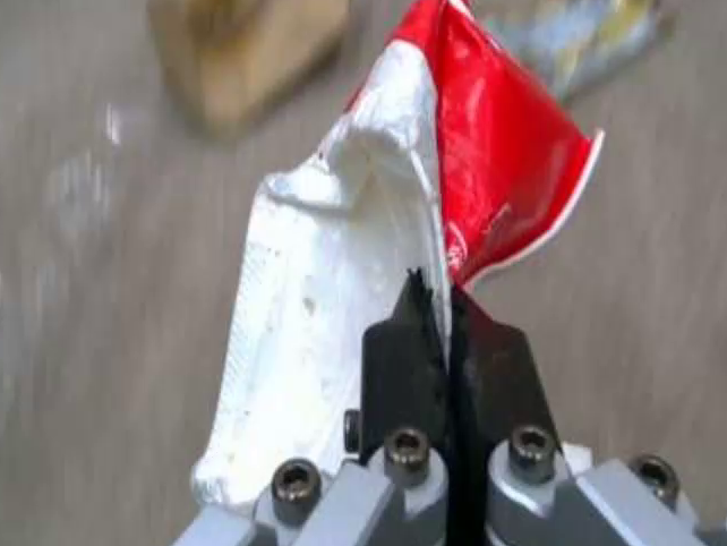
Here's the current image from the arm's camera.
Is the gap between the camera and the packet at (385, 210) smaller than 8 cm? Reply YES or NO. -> NO.
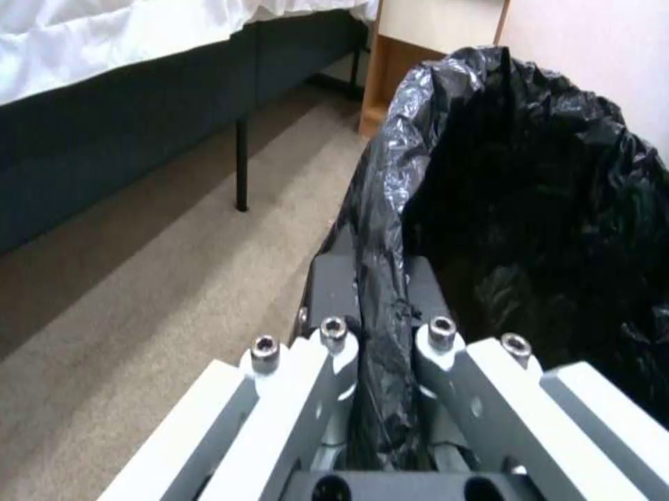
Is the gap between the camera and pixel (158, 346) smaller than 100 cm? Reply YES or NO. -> YES.
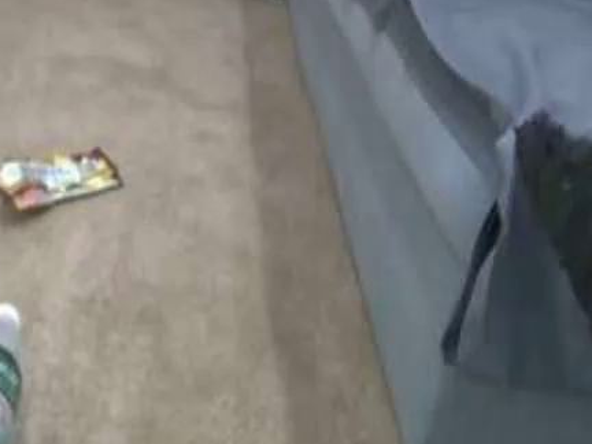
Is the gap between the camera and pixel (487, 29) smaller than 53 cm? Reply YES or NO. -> NO.
